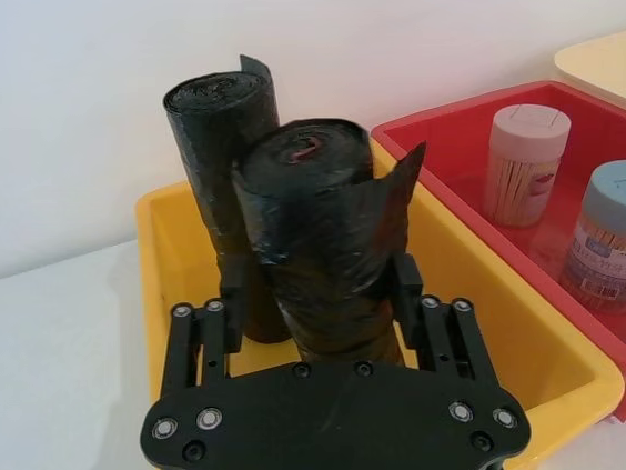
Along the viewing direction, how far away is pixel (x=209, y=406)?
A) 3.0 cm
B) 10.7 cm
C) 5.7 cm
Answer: B)
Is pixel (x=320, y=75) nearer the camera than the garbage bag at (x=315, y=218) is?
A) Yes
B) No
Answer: B)
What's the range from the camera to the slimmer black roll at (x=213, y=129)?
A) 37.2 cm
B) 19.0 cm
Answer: B)
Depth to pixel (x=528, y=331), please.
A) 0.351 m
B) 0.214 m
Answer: B)
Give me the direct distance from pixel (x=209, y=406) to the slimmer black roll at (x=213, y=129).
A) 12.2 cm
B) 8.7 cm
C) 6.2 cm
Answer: A)
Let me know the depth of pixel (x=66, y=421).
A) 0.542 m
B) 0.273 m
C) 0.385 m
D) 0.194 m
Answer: B)
